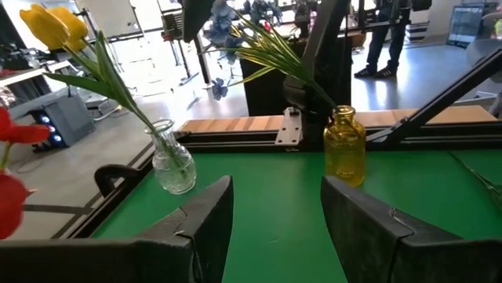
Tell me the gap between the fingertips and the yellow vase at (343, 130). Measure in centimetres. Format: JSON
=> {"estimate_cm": 29.4}
